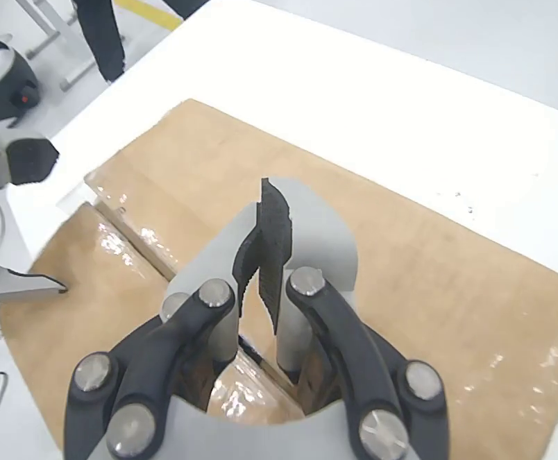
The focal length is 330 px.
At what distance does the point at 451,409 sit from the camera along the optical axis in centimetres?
14.5

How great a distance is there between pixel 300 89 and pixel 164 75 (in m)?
0.272

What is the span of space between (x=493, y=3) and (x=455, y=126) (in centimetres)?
124.9

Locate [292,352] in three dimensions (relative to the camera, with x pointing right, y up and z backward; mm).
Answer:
(3, -33, -92)

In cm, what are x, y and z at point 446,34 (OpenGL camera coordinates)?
(62.2, 72.4, -118.6)

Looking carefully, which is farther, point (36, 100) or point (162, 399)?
point (36, 100)

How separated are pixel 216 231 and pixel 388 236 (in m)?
0.107

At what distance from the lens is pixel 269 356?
0.574 ft

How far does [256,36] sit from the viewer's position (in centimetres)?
54.7

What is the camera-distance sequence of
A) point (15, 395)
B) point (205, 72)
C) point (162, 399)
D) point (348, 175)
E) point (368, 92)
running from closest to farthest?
point (162, 399) → point (348, 175) → point (368, 92) → point (205, 72) → point (15, 395)

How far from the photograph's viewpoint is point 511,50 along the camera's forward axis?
3.558 ft

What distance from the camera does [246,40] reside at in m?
0.551

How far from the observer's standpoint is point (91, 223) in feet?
0.834

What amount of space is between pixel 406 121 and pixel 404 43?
1061 millimetres

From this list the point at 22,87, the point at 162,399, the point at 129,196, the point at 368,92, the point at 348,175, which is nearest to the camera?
the point at 162,399

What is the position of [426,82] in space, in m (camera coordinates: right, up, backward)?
(0.186, 0.187, -0.414)

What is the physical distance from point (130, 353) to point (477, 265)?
0.160m

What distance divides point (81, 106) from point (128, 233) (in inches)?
72.58

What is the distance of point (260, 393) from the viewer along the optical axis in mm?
165

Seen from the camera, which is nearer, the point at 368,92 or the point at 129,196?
the point at 129,196

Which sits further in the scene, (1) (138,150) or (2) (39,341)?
(1) (138,150)

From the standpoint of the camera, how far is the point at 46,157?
0.268 metres

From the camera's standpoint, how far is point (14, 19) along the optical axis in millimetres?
2426
